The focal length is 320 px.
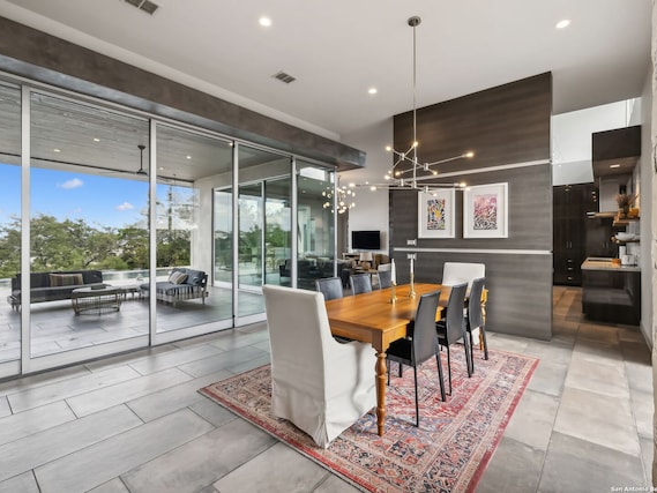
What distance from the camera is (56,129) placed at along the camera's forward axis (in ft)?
11.3

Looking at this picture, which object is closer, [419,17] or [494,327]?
[419,17]

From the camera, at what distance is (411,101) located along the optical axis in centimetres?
491

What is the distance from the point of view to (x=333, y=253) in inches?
253

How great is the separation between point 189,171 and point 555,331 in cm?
566

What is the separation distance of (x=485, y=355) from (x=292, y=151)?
13.6ft

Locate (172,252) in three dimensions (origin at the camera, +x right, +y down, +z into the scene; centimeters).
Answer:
(-202, 7, 429)

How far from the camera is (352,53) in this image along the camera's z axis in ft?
12.0

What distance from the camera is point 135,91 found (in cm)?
341

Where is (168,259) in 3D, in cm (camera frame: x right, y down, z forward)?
(-205, 16, 423)

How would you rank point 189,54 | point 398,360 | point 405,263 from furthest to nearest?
point 405,263, point 189,54, point 398,360

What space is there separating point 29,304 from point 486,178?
18.2ft

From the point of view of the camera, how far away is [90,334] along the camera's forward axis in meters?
3.72

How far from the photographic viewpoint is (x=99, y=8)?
2967mm

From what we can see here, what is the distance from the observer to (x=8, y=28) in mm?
2733

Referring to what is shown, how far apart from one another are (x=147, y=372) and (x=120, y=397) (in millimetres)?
521

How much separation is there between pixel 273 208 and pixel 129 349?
9.30ft

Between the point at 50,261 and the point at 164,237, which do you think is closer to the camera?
the point at 50,261

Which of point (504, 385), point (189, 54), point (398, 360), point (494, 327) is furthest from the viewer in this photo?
point (494, 327)

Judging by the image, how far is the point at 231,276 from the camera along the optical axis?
488 cm

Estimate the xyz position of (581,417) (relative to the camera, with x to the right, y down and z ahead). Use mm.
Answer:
(1903, 1284, 2353)

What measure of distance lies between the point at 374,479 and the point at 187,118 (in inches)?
162

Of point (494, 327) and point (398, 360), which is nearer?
point (398, 360)
